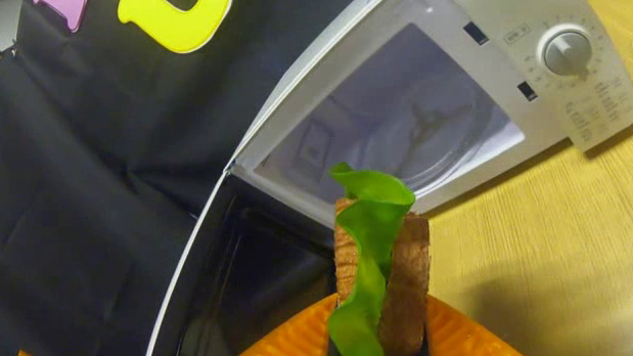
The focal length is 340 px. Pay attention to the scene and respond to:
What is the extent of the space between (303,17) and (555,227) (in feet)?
1.78

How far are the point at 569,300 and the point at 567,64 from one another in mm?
202

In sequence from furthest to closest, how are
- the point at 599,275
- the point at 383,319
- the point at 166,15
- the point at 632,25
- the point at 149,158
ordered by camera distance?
the point at 149,158
the point at 166,15
the point at 632,25
the point at 599,275
the point at 383,319

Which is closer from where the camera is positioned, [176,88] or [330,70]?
[330,70]

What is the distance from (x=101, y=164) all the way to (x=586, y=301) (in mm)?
1139

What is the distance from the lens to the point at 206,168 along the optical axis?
86.6 centimetres

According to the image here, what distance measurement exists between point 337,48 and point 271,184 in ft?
0.63

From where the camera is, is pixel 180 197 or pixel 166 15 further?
pixel 180 197

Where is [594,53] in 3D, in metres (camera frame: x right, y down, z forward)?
(0.196, -0.101, 0.157)

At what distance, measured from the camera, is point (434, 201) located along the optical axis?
34.2 centimetres

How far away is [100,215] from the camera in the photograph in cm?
98.2

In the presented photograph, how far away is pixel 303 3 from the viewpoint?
511 mm

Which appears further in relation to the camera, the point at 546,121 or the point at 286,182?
the point at 286,182

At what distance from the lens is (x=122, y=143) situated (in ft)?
2.86

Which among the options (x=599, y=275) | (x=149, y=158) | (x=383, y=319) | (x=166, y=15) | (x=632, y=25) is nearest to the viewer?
(x=383, y=319)

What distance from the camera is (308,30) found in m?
0.55

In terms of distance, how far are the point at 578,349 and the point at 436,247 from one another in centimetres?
20.5

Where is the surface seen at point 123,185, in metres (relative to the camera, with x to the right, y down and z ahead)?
(-0.610, 0.035, 0.904)

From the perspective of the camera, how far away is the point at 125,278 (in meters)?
1.06

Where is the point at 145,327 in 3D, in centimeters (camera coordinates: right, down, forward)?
(-63.5, 60.3, 95.1)

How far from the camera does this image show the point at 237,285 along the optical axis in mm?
281

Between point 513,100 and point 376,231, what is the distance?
0.20 metres

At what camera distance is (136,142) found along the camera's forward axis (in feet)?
2.81
